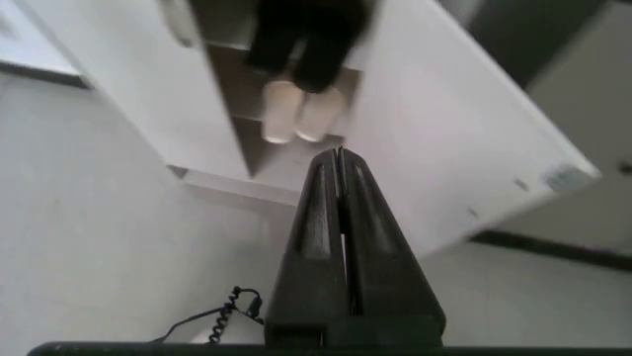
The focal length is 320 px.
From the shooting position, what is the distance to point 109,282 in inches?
41.92

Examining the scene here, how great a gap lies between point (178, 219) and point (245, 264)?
0.290 m

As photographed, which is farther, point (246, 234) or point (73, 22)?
point (246, 234)

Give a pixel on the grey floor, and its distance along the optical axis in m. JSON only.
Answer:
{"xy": [99, 227], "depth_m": 1.125}

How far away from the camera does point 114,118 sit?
1254 mm

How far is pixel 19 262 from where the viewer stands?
1099 millimetres

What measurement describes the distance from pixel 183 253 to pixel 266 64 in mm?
762

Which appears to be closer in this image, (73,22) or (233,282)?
(73,22)

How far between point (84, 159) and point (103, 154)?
0.239 feet

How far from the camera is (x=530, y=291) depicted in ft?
3.321

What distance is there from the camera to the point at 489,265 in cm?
104.4

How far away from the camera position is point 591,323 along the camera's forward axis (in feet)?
3.193

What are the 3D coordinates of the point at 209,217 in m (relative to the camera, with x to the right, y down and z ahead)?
(-0.354, 0.142, 1.121)

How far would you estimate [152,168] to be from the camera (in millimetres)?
1190

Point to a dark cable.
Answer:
(222, 317)

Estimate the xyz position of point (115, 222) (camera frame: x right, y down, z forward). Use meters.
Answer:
(-0.689, 0.164, 1.127)

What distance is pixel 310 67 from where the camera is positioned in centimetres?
58.4

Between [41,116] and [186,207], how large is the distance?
0.735m
